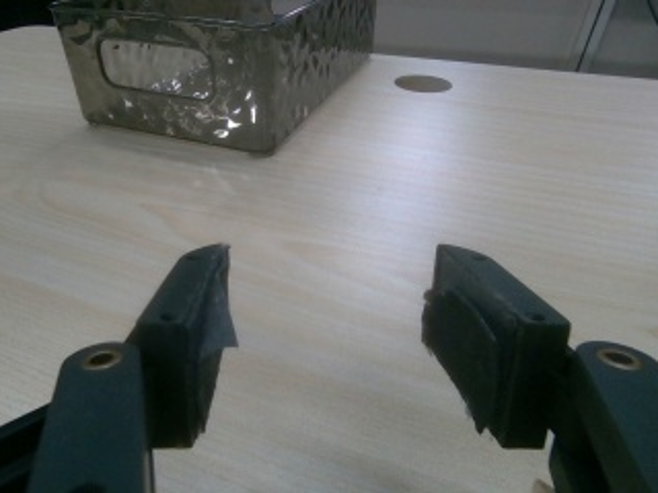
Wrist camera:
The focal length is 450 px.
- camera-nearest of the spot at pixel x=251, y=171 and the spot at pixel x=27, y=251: spot at pixel x=27, y=251
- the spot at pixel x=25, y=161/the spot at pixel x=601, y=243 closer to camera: spot at pixel x=601, y=243
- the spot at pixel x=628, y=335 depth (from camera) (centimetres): 17.9
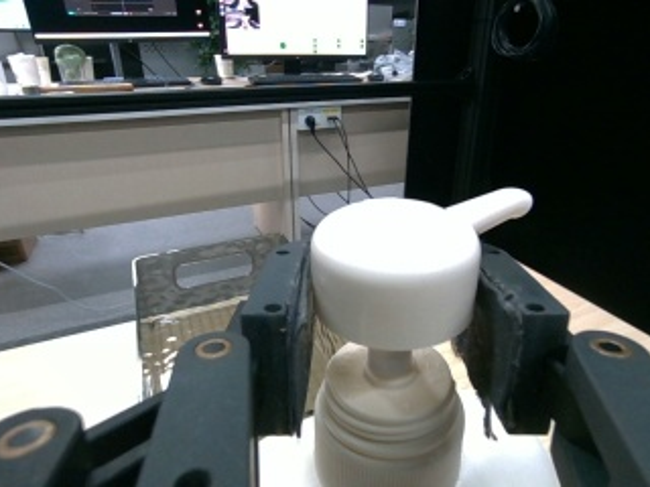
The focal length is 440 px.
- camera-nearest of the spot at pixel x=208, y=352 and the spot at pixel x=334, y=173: spot at pixel x=208, y=352
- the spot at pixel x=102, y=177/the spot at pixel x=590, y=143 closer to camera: spot at pixel x=590, y=143
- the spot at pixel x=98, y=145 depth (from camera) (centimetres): 146.4
